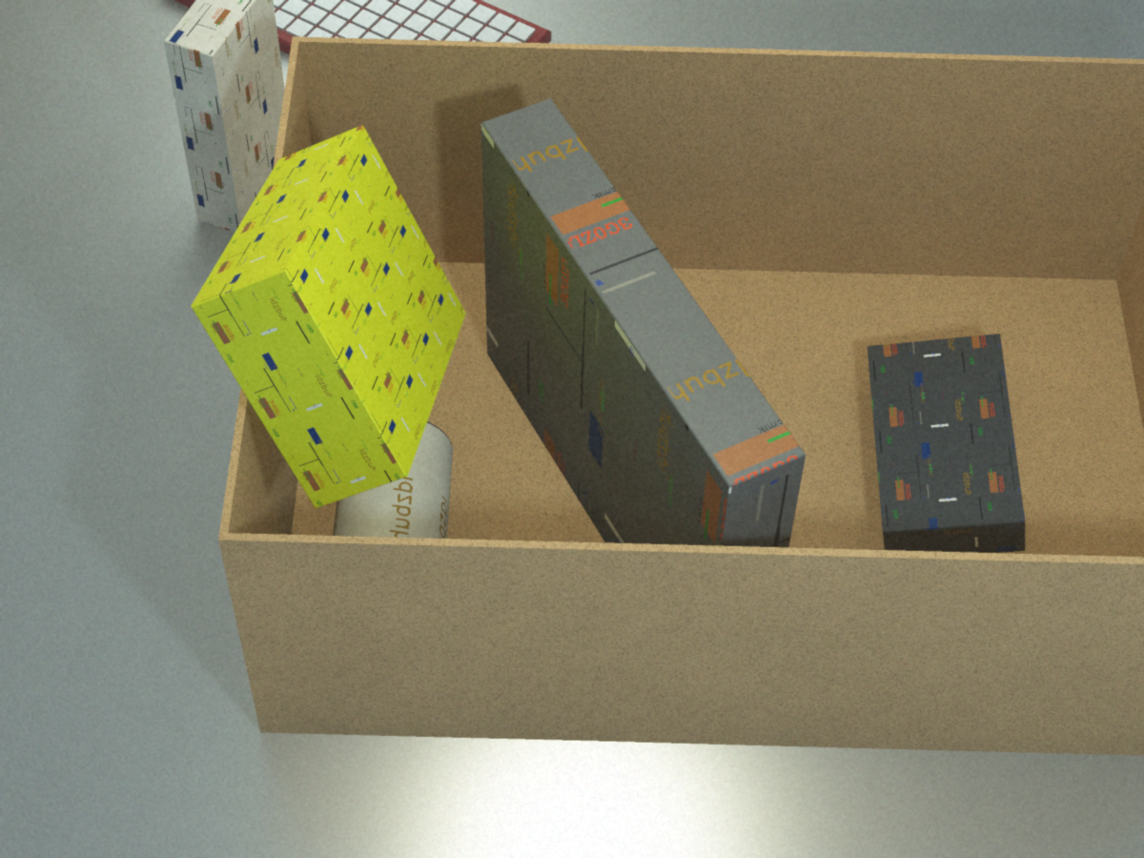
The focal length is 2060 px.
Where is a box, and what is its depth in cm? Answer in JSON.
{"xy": [946, 446], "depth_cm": 138.8}
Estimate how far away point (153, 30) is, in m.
1.686
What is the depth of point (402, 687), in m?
1.255
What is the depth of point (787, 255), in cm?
152.4
